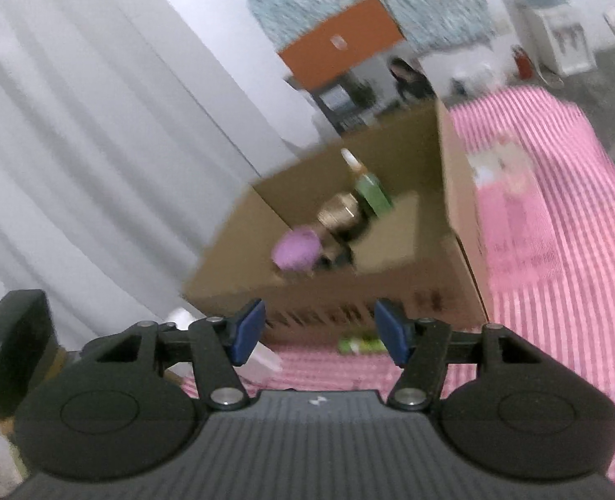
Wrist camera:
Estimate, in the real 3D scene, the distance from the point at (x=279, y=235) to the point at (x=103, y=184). 101.4 cm
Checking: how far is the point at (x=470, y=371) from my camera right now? 21.0 cm
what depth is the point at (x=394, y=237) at 37.3 cm
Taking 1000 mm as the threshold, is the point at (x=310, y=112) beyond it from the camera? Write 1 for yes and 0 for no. 1
